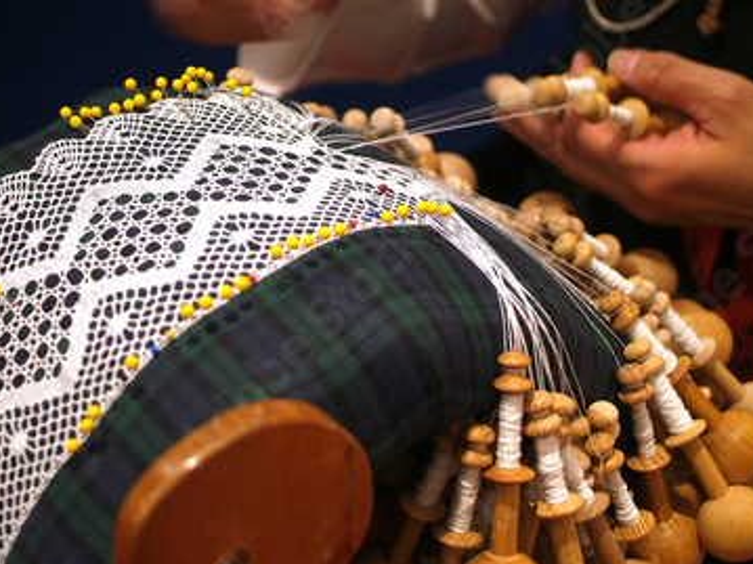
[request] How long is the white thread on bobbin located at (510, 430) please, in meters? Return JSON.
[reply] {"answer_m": 0.027}
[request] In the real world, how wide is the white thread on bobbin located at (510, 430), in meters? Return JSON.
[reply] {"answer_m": 0.009}
